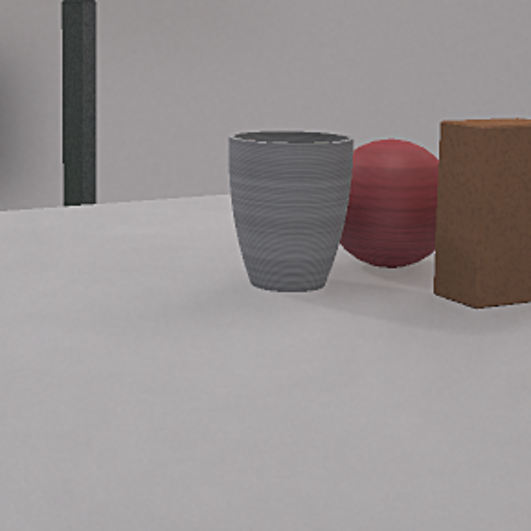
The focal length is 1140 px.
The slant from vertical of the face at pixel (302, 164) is 2°.
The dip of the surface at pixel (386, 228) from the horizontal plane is 76°.
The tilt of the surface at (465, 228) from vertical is 0°.
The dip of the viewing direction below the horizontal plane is 12°.
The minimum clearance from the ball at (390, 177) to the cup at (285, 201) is 0.8 cm.
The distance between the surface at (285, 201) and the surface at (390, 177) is 5.9 cm.
